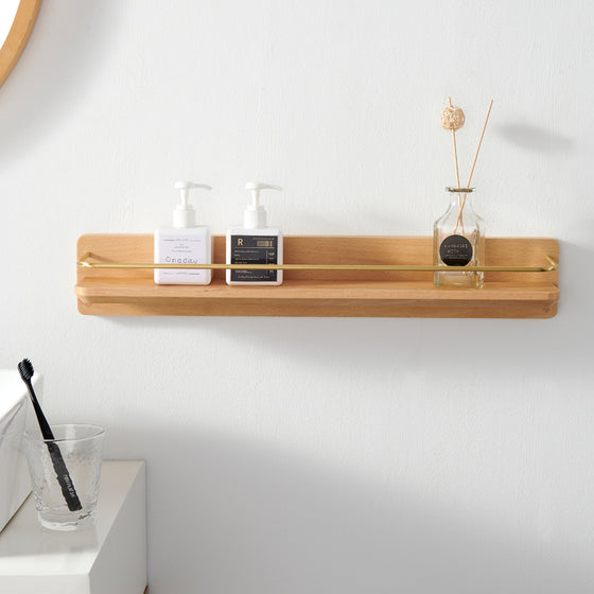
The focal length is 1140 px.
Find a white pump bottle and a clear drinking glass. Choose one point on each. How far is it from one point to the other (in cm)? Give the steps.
White pump bottle: pixel (184, 243), depth ≈ 134.3 cm
Clear drinking glass: pixel (66, 474), depth ≈ 125.8 cm
Difference in the image plane ≈ 28.7 cm
Depth difference = 134.3 - 125.8 = 8.5 cm
Distance = sqrt(difference in the image plane^2 + depth difference^2) = sqrt(28.7^2 + 8.5^2) = 29.9 cm
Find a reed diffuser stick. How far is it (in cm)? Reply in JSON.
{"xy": [455, 156], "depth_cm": 138.1}
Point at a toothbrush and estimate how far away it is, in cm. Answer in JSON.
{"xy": [51, 444], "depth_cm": 125.3}
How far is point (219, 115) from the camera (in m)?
1.40
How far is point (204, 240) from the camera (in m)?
1.34
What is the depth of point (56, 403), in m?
1.45
